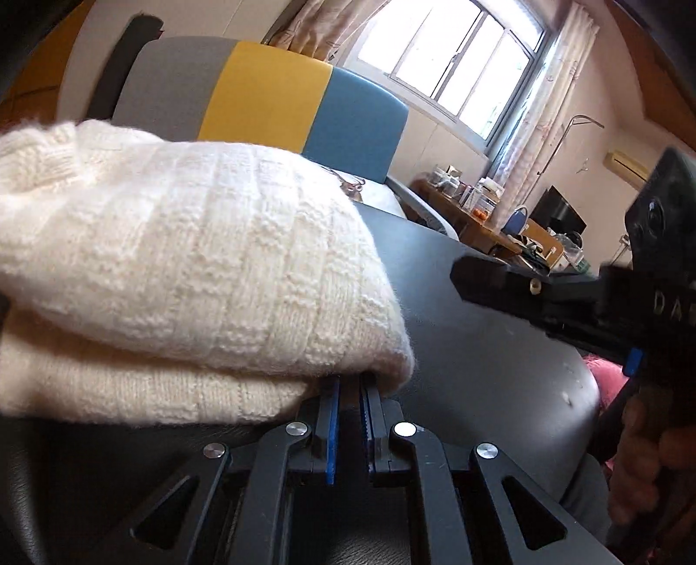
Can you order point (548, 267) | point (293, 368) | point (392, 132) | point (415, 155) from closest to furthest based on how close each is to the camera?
point (293, 368), point (392, 132), point (415, 155), point (548, 267)

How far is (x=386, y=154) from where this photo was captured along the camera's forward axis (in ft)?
3.23

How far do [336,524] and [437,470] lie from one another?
0.264ft

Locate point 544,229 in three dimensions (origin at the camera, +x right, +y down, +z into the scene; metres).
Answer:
(1.663, -0.645, 1.755)

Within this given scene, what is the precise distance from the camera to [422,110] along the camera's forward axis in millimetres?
1127

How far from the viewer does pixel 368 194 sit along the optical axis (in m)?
0.85

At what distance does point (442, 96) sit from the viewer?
113.0 centimetres

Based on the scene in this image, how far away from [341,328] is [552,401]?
0.36 metres

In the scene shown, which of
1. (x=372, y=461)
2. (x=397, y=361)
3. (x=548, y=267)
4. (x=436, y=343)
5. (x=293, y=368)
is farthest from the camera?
(x=548, y=267)

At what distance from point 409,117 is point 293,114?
28.32 inches

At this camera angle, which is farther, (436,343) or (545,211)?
(545,211)

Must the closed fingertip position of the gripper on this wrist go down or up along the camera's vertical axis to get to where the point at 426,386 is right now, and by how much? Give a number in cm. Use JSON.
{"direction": "down", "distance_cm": 3.0}

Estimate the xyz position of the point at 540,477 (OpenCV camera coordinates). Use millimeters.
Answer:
(184, 164, 166)

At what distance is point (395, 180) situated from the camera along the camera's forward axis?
1046mm

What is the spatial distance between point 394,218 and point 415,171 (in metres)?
1.05

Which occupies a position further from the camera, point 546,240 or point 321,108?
point 546,240

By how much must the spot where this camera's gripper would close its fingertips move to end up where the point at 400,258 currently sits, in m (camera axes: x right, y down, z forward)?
(0.077, -0.103, 0.249)

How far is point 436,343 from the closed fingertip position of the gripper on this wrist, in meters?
0.15

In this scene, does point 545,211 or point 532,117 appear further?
point 545,211

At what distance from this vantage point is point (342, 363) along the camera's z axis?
10.1cm

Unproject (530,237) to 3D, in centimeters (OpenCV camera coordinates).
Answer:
(156.9, -59.3, 186.8)

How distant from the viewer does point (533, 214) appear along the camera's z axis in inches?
74.04

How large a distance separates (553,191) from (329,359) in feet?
8.70

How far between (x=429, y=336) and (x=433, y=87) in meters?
1.57

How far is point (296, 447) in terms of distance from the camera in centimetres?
7.1

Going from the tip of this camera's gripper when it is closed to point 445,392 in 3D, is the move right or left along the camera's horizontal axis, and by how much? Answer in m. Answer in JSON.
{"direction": "right", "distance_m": 0.082}

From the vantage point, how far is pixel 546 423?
23.1 cm
